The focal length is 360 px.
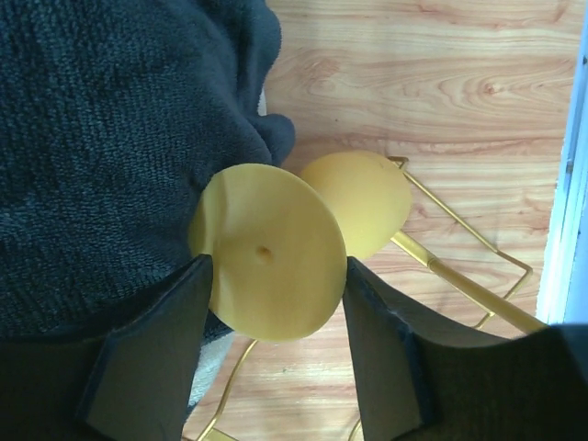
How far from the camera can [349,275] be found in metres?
0.13

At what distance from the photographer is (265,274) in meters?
0.14

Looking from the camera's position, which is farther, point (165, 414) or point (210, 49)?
point (210, 49)

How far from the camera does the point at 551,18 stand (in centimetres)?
31.4

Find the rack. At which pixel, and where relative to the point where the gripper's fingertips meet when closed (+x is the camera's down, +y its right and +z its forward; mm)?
(469, 288), offset (28, 128, 95)

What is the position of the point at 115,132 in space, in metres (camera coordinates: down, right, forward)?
(-0.025, -0.051, 0.104)

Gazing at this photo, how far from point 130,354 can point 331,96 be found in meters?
0.28

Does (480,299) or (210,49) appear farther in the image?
(480,299)

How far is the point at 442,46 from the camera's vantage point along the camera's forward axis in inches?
12.12

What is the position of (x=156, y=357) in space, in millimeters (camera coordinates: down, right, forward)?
(34, -33, 86)

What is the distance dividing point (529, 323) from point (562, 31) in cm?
28.2

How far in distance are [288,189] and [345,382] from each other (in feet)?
0.98

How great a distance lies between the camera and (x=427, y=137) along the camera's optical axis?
0.32m

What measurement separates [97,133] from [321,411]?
0.36 metres

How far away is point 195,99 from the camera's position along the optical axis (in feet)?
0.41

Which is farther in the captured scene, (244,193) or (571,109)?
(571,109)

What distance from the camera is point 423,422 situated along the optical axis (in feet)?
0.21

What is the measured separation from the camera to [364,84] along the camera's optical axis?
0.31 meters
